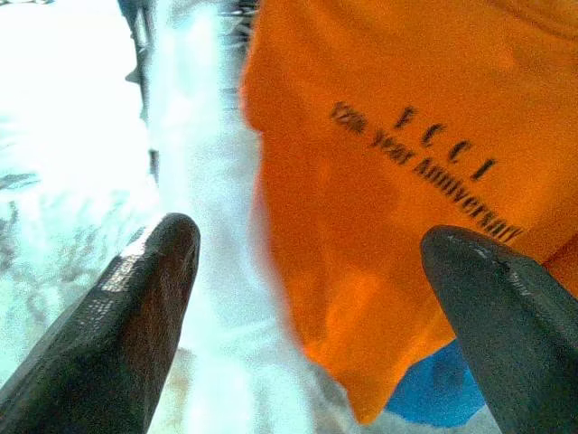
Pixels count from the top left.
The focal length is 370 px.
[request] What is the depth value of pixel (67, 259)?
Options: 83.8 cm | 52.4 cm
[reply] 83.8 cm
[request] Give the depth of pixel (17, 139) relative to the camera.
Options: 21.8 cm | 210.8 cm | 46.5 cm | 99.0 cm
[reply] 99.0 cm
[request] What's the camera's distance to pixel (68, 242)?
Options: 39.7 cm | 86.0 cm
[reply] 86.0 cm
[request] Between pixel (75, 222) and pixel (505, 236), which is nearer the lens?
Options: pixel (505, 236) | pixel (75, 222)
[reply] pixel (505, 236)
[request] Pixel (88, 250) is how far from the camera?
Options: 152.9 cm | 492.2 cm | 85.2 cm | 274.3 cm
[reply] 85.2 cm
